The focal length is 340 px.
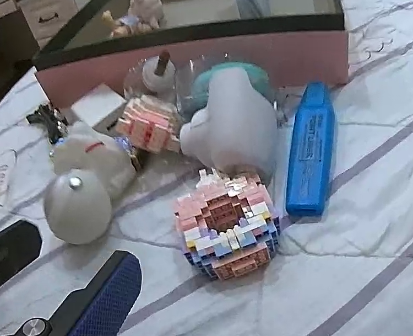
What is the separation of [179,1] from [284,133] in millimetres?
295

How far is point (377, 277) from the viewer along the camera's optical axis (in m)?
0.140

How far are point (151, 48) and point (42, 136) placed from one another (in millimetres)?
132

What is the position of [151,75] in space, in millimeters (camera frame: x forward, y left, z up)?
(223, 39, 61)

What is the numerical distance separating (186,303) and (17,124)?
269mm

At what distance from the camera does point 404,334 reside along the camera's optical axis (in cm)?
11.8

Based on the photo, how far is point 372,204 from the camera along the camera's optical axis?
0.166 m

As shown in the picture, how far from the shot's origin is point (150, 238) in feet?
0.627

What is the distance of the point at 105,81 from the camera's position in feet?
0.930

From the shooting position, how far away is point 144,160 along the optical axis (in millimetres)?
236

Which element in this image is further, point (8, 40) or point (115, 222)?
point (8, 40)

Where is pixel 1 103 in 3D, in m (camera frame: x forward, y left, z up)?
(0.367, 0.265, 0.075)

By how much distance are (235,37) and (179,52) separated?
4.6 cm

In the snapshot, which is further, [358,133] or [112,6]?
[112,6]

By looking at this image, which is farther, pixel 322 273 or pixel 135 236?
pixel 135 236

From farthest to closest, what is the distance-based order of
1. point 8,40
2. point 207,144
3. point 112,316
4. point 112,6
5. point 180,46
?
1. point 8,40
2. point 112,6
3. point 180,46
4. point 207,144
5. point 112,316

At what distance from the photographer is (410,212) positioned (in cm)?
15.6

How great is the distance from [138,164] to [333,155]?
0.127 metres

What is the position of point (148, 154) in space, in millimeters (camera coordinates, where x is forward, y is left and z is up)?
(239, 41, 9)

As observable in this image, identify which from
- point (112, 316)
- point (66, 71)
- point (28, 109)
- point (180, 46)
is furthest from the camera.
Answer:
point (28, 109)

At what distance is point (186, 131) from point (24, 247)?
11.5cm

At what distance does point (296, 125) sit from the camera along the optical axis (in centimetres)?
20.3

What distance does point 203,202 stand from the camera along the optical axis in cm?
17.3
